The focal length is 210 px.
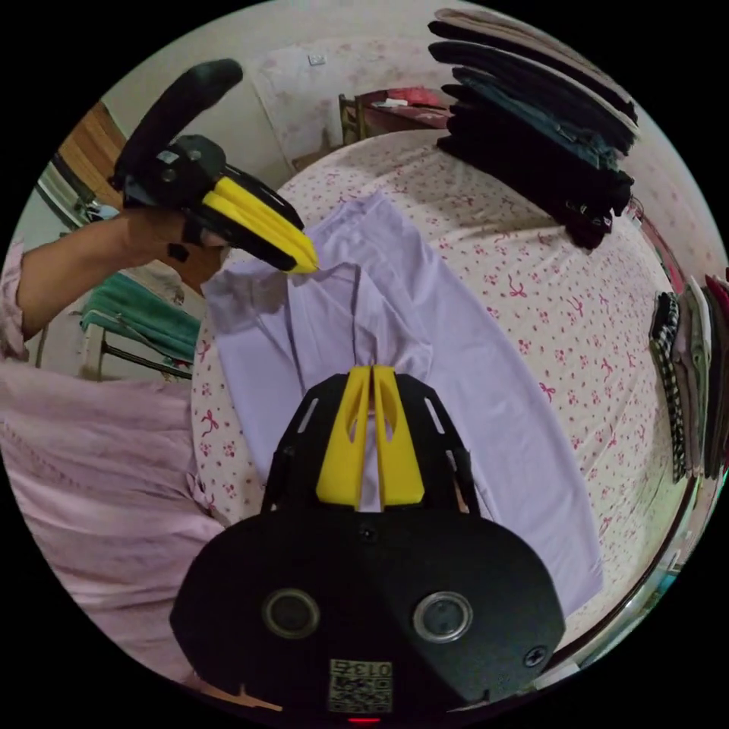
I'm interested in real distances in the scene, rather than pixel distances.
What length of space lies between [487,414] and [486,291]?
0.167 m

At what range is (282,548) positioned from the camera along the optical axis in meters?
0.041

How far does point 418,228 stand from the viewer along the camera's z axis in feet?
0.968

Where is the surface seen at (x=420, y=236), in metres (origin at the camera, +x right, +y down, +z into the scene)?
(0.087, -0.211, 0.290)

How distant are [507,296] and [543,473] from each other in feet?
0.804

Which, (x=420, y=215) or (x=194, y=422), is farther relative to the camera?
(x=420, y=215)

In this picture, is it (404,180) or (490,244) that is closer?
(490,244)

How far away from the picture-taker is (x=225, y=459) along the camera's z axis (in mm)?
242

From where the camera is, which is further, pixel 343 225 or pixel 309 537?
pixel 343 225

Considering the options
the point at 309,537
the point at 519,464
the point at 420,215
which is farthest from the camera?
the point at 420,215

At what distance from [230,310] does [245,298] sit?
3.3 centimetres

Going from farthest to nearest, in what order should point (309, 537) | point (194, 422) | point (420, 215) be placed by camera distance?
point (420, 215), point (194, 422), point (309, 537)

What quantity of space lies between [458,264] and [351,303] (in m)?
0.168

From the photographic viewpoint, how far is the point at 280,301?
0.939ft

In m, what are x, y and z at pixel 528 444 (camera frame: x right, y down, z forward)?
(0.201, 0.091, 0.207)

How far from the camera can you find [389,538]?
44mm

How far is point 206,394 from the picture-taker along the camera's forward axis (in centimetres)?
26.7

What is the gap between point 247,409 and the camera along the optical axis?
0.833 feet

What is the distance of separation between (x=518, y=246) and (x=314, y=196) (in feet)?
1.324

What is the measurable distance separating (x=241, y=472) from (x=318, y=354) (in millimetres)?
189

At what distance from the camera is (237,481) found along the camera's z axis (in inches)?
9.19

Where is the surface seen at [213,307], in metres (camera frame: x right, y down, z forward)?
(-0.252, -0.104, 0.294)

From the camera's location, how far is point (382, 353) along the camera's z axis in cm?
25.2
